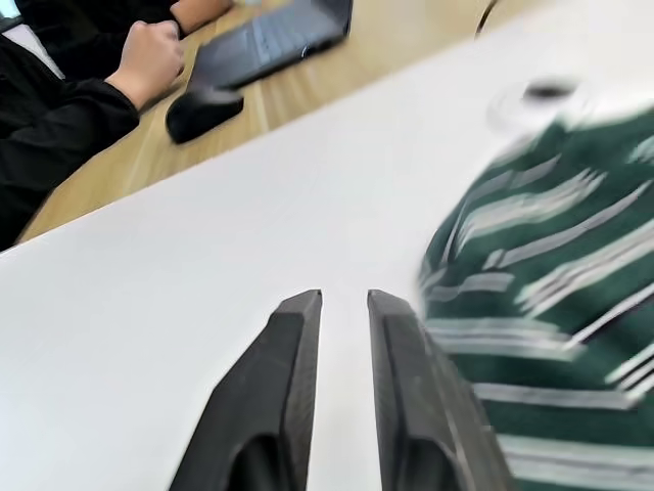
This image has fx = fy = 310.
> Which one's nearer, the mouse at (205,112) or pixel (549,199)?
pixel (549,199)
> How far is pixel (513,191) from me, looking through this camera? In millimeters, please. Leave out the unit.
152
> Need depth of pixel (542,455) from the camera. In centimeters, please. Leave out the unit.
9.8
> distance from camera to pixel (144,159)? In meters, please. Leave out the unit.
0.367
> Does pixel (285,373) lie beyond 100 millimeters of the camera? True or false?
false
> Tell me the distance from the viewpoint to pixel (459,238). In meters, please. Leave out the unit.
0.144
